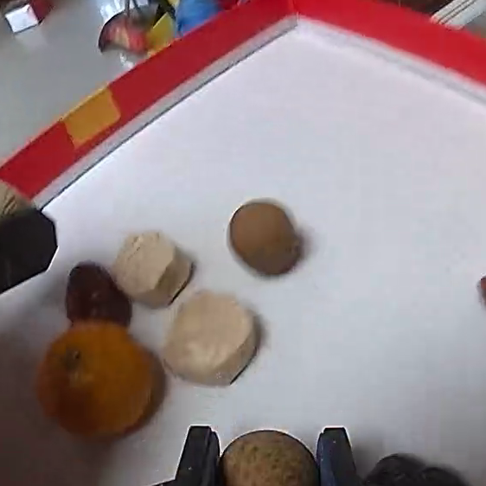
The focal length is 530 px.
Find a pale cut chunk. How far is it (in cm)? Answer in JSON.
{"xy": [150, 268], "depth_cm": 16.3}
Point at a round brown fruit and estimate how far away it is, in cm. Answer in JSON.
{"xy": [265, 467], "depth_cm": 11.0}
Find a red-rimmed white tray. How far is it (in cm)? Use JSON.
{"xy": [357, 111], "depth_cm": 21.1}
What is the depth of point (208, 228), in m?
0.188
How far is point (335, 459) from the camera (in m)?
0.105
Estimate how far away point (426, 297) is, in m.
0.159
